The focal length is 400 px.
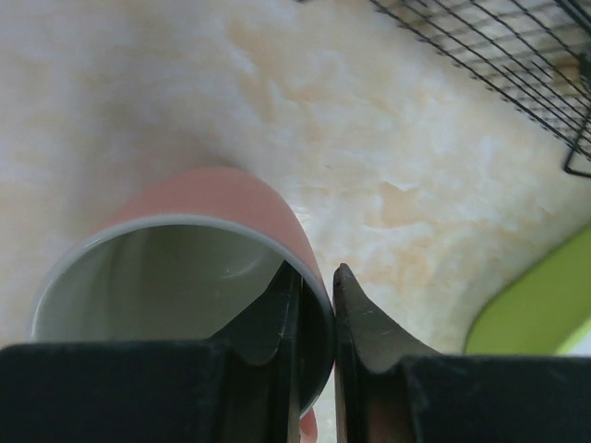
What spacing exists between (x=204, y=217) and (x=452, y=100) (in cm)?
20.6

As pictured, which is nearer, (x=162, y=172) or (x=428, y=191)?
(x=162, y=172)

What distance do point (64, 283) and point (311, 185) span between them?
0.141m

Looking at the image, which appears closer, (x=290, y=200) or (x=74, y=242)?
(x=74, y=242)

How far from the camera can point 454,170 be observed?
0.263m

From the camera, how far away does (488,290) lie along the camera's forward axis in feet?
0.996

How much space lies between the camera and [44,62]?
171 millimetres

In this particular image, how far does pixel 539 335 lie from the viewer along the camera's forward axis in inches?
9.48

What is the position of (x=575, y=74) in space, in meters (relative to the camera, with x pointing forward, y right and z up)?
(0.212, 0.156, 0.082)

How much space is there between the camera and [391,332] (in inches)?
3.25

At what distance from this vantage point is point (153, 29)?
18.2 cm

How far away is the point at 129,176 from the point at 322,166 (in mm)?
101

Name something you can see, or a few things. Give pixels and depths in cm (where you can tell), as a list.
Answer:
- tub (565, 277): 27.5 cm
- cup (197, 199)

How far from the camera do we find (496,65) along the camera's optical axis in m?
0.254

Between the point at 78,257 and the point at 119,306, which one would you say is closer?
the point at 78,257

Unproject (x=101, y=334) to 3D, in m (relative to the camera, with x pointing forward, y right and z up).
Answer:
(0.137, -0.065, -0.038)

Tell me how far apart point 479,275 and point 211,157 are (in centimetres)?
21.8

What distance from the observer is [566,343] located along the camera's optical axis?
8.76 inches
